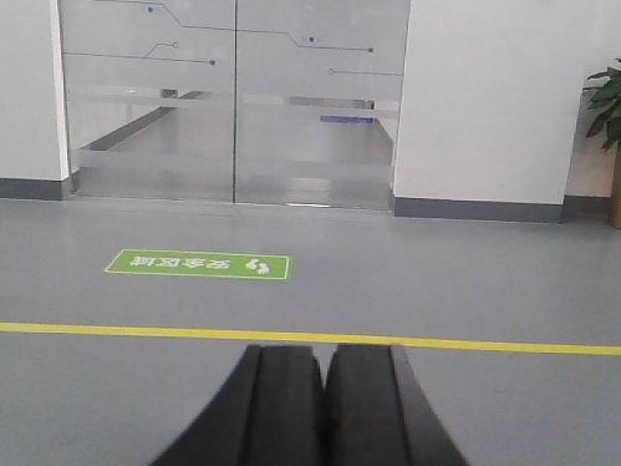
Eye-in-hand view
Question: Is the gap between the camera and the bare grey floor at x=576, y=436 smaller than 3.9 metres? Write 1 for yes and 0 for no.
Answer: 1

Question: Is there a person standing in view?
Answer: No, nobody is visible

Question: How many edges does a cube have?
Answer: 12 edges

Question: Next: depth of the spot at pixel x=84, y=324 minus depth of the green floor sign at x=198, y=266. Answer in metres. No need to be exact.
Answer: -0.5 metres.

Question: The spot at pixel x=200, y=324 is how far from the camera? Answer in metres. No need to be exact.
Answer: 2.1 metres.

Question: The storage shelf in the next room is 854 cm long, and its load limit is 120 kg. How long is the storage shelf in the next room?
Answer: 854 cm

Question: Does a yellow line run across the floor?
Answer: Yes, a yellow line crosses the floor from side to side.

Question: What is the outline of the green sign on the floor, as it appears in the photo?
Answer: A four-sided, slanted rectangle

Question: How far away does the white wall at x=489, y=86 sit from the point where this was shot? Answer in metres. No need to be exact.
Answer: 3.2 metres.

